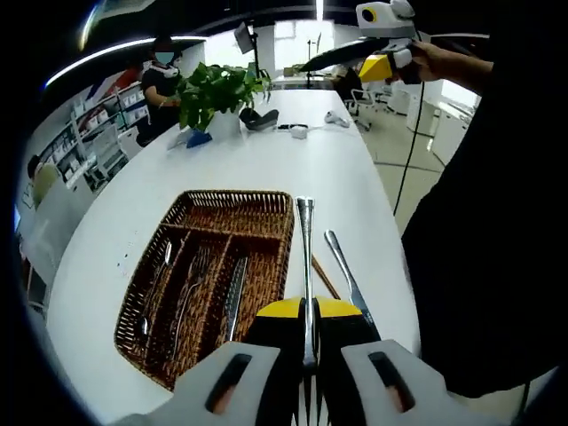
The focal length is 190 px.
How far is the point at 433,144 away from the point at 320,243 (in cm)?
284.0

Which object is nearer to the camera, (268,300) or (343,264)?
(268,300)

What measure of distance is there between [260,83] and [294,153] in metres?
0.381

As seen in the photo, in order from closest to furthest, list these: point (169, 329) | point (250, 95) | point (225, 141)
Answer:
point (169, 329) → point (250, 95) → point (225, 141)

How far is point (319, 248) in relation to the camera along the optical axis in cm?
30.9

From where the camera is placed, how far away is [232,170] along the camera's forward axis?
0.478 meters

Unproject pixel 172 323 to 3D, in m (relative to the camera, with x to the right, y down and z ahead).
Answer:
(-0.200, 0.161, 0.203)

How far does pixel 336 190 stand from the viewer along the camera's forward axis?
1.354 feet

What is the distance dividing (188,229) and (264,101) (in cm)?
118.6

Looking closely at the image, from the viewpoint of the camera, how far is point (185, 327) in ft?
0.663

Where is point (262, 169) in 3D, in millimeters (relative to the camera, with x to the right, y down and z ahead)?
(-106, -132, 477)

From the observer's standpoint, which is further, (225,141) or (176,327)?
(225,141)

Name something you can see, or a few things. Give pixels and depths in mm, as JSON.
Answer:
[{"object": "loose steel utensil", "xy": [351, 284], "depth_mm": 262}, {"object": "brown wicker tray", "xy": [256, 217], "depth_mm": 352}, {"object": "potted plant", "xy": [216, 94], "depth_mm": 465}, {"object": "thin brown stick", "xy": [324, 276], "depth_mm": 269}]

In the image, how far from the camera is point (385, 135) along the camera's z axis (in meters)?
2.418

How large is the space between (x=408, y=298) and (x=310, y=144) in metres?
0.519

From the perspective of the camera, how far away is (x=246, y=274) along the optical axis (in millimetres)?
271

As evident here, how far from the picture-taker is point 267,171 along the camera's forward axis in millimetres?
469

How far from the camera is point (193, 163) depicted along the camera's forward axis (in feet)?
1.739
